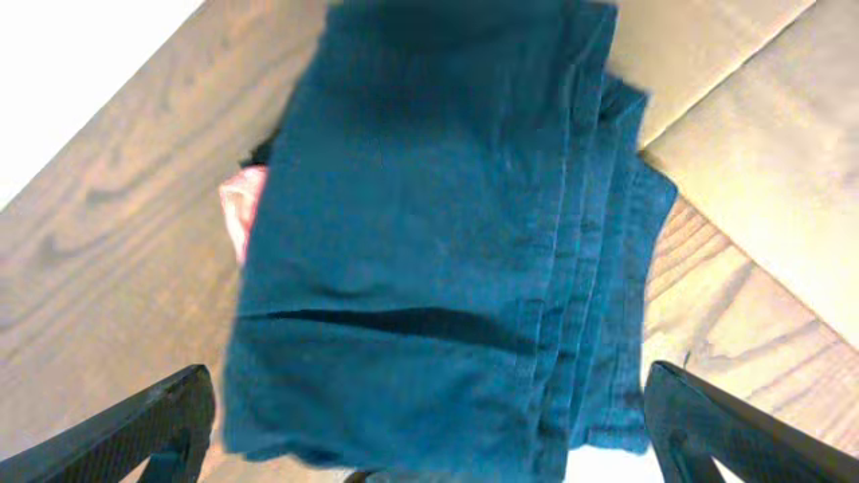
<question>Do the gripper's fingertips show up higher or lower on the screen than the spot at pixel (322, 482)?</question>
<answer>higher</answer>
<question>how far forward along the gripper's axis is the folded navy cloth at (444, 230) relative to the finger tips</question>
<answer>16.9 cm</answer>
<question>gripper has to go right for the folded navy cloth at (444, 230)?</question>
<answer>yes</answer>
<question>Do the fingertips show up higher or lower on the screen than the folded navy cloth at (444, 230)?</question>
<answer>lower</answer>
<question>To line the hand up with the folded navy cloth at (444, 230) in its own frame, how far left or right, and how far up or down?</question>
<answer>right by 1.1 cm; down by 3.3 cm</answer>
